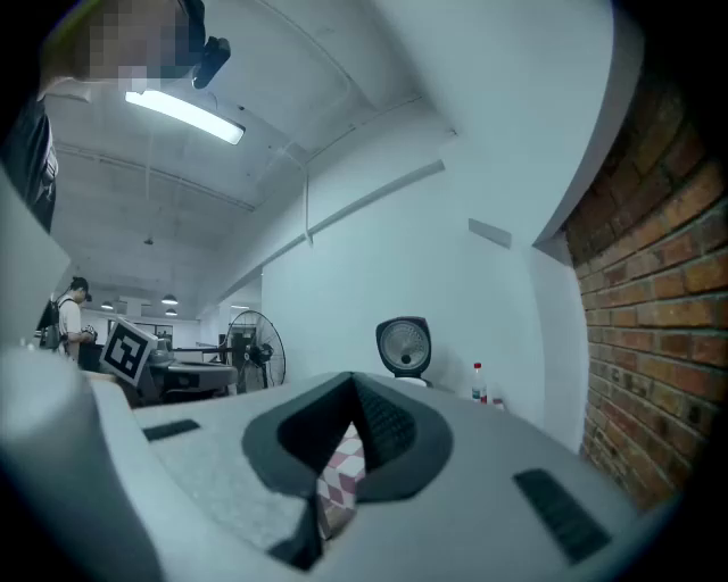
Compute the norm of the vector from the cooker at (404, 348) to pixel (497, 280).
That's roughly 0.57 m.
Compute the norm of the vector from pixel (405, 197) to pixel (218, 210).
That's roughly 3.27 m.
Compute the norm of the vector from pixel (220, 288) to pixel (203, 326).
That's roughly 2.86 m.
Compute the norm of the vector from pixel (381, 211) to pixel (302, 205).
That's roughly 0.98 m.
What depth does the camera see the cooker at (404, 348) at?
About 0.76 m.
How far is pixel (203, 326) from where the picture was taken?
That's 4.65 m.
How far off is pixel (497, 280) from whoever took this picture?
Roughly 0.70 m from the viewpoint.
